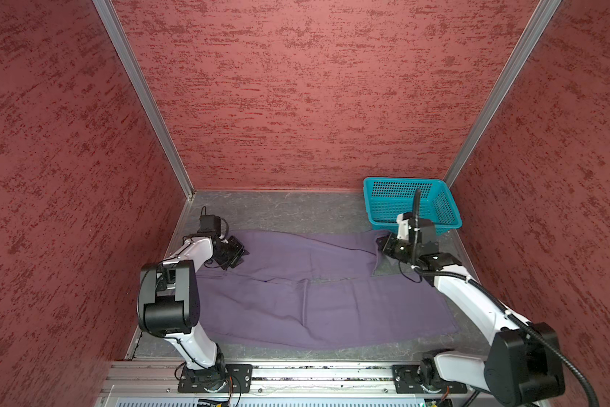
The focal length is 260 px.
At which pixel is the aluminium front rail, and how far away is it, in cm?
(124, 378), 76.4 cm
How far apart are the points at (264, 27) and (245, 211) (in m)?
0.68
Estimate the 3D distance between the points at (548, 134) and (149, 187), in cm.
126.9
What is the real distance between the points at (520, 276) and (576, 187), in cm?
31.0
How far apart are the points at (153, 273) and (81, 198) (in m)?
0.36
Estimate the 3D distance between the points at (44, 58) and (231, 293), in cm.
76.4
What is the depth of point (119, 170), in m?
0.80
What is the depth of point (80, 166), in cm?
66.1
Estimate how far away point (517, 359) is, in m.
0.41
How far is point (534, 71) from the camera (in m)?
0.78
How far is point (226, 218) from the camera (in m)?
1.14
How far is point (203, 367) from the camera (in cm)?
63.5
